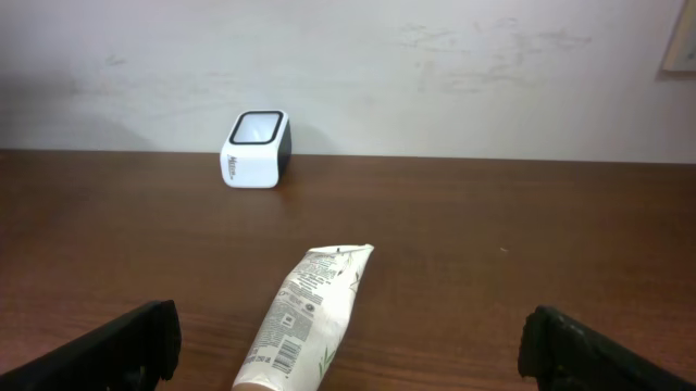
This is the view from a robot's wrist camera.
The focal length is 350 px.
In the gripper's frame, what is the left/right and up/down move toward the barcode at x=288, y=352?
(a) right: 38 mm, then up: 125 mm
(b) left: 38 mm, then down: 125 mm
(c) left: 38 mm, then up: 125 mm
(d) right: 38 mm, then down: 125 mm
b
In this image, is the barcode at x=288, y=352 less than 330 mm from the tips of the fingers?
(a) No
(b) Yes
b
